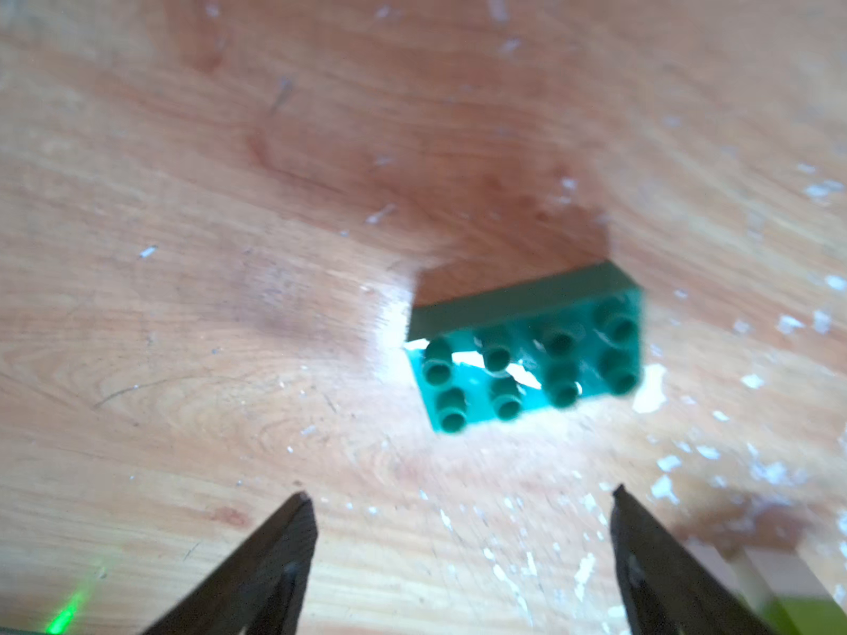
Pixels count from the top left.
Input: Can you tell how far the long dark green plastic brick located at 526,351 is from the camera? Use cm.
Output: approximately 9.6 centimeters
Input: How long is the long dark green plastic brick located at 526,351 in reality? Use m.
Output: approximately 0.060 meters
